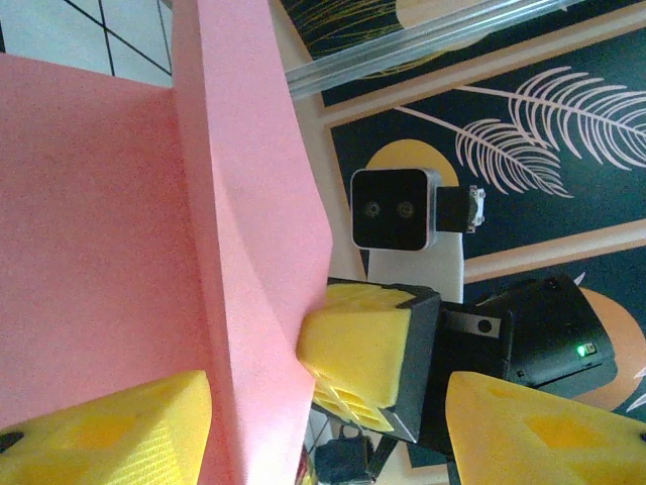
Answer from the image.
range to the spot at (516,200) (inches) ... 28
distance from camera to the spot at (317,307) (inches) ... 5
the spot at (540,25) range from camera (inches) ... 28
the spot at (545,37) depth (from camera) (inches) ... 27
